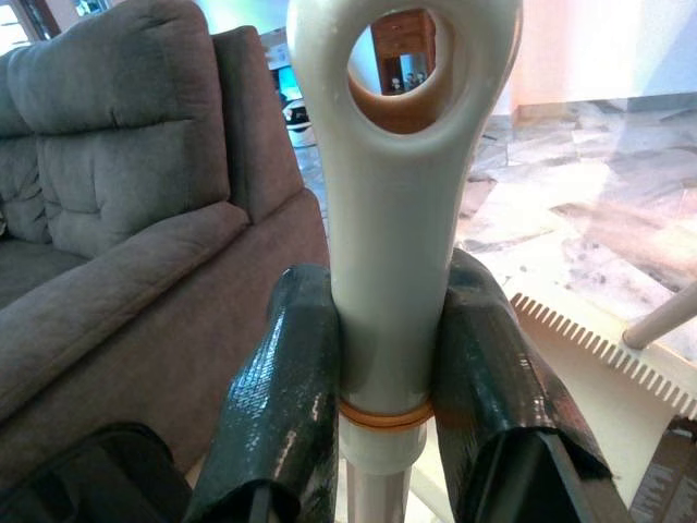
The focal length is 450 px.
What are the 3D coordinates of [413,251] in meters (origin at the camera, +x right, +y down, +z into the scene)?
(0.009, -0.001, 0.067)

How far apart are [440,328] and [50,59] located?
110.3 cm

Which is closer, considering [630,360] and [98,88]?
[630,360]

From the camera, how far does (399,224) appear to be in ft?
0.21

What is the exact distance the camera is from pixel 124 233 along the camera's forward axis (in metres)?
0.92

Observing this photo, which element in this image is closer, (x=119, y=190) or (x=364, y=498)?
(x=364, y=498)

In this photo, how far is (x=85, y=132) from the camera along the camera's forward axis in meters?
0.96

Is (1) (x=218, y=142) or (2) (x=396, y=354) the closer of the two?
(2) (x=396, y=354)

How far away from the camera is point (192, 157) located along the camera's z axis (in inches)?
33.04

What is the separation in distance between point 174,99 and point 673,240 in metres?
1.34

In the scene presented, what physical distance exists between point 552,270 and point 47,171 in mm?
1378

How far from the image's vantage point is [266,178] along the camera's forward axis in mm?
942

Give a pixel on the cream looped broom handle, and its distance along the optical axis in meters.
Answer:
[396, 197], 0.063 meters

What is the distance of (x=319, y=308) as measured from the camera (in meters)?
0.07

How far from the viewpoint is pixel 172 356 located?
80.8 centimetres

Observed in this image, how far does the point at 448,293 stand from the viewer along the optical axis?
81mm

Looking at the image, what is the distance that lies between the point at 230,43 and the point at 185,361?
0.62 meters

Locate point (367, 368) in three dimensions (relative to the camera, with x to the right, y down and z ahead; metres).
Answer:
(0.003, 0.020, 0.082)
